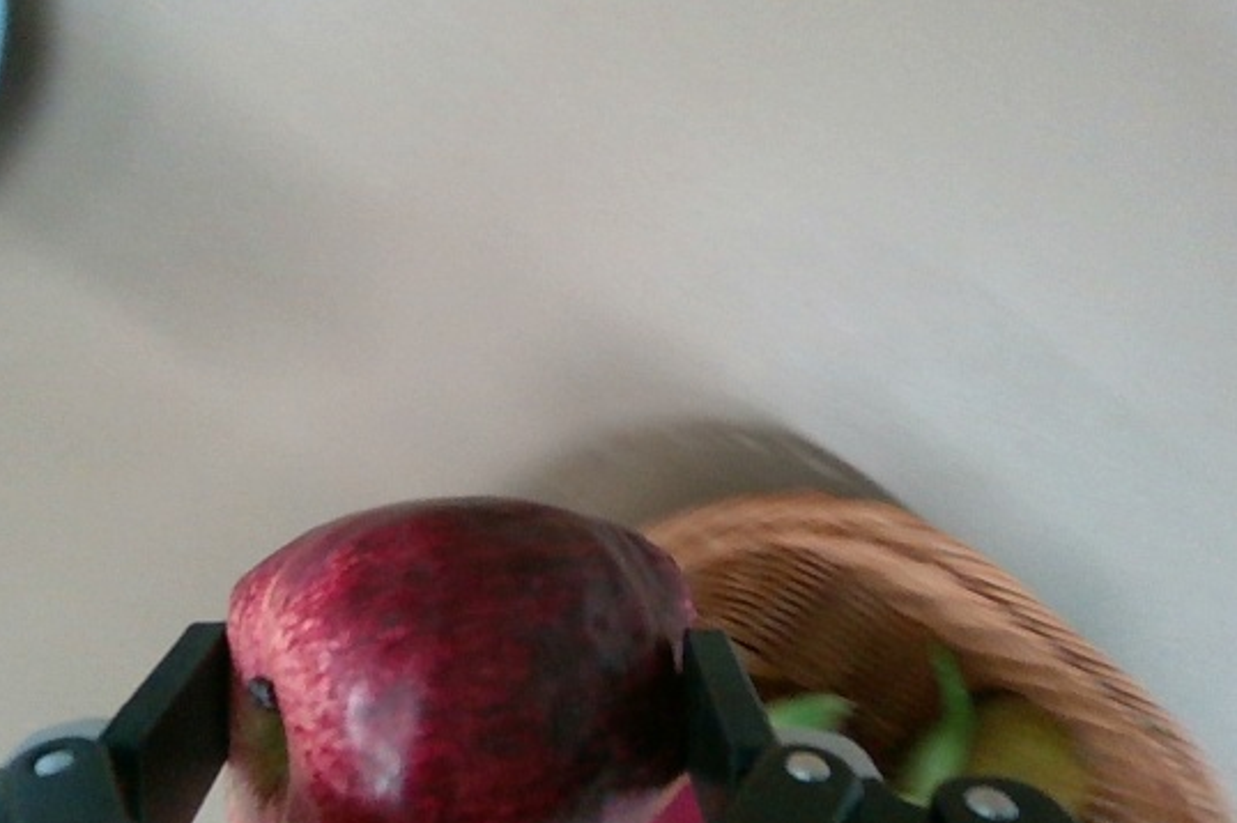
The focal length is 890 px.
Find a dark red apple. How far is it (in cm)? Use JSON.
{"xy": [456, 693], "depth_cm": 12.4}
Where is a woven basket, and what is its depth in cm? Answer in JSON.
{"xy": [831, 589], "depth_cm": 38.5}
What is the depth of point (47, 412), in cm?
38.2
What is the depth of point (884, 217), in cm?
36.4
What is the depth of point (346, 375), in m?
0.380
